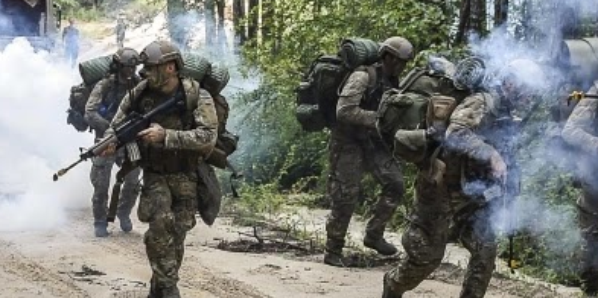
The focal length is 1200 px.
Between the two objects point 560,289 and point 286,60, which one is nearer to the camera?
point 560,289

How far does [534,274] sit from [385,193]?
1.43 m

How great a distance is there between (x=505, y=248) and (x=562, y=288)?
60.5 inches

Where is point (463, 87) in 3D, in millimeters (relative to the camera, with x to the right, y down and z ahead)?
(1050, -396, 7739)

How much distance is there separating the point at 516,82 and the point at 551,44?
9.45 feet

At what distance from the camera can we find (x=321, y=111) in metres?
10.5

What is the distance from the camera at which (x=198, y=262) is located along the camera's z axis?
1044 cm

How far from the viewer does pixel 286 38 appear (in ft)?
54.7

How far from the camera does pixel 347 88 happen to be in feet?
32.9

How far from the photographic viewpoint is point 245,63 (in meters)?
18.3

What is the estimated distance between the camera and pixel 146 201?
26.9 feet

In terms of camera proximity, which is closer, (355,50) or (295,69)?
(355,50)

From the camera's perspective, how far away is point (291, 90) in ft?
51.1

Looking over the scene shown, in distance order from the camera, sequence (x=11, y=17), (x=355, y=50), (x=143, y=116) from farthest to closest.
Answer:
1. (x=11, y=17)
2. (x=355, y=50)
3. (x=143, y=116)

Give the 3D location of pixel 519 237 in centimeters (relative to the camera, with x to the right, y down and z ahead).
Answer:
(200, 81, 1102)

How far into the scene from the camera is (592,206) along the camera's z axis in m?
8.85

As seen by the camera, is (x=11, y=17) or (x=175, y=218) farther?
(x=11, y=17)

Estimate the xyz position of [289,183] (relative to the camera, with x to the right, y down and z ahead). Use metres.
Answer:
(-0.12, 0.44, 15.47)

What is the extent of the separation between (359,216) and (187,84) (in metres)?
5.61

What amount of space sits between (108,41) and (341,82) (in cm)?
3710

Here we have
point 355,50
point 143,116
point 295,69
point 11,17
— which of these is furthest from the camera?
point 11,17

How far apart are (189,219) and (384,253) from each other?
9.23 ft

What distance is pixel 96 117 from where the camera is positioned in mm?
11701
